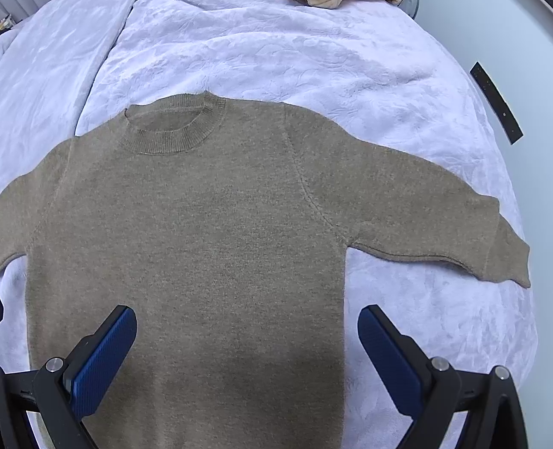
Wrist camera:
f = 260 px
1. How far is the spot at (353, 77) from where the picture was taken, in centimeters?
33.6
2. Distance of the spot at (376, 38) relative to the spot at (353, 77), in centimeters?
15.4
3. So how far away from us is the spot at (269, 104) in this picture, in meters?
0.320
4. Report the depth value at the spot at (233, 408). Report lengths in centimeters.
21.7
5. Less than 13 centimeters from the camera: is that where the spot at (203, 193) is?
Nope.
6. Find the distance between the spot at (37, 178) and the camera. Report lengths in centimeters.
28.1
